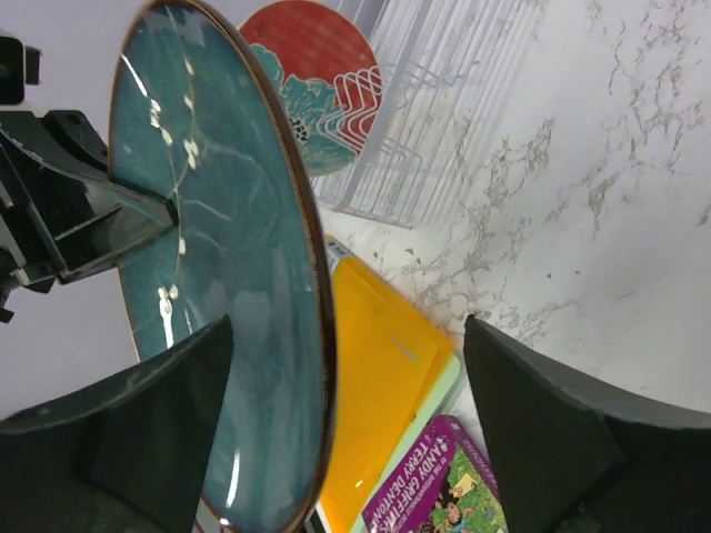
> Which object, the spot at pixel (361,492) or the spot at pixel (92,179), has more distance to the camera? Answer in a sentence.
The spot at pixel (361,492) lies farther out.
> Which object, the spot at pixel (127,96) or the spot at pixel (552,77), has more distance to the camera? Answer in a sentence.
The spot at pixel (552,77) lies farther out.
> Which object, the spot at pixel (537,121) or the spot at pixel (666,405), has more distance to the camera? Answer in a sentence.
The spot at pixel (537,121) lies farther out.
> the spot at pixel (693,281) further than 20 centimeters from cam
Yes
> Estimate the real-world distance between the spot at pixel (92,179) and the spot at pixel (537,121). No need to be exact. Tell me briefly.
Close to 36 centimeters.
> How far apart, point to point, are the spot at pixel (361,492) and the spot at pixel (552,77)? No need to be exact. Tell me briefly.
~44 centimeters
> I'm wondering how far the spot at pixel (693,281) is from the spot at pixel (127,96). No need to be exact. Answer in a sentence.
My estimate is 34 centimeters.
